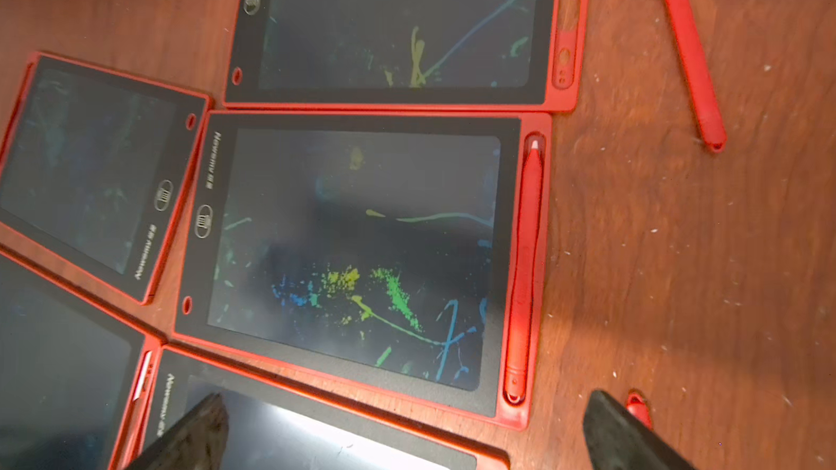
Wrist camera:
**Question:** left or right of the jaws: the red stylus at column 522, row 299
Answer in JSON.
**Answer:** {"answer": "right"}

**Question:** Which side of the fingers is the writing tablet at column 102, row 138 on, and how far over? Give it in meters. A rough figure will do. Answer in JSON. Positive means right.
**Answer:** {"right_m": -0.24}

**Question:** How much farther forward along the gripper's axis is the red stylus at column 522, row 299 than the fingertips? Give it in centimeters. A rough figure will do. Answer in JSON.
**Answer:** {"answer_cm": 7}

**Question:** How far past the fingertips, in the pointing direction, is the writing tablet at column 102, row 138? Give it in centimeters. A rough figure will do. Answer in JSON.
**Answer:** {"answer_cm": 20}

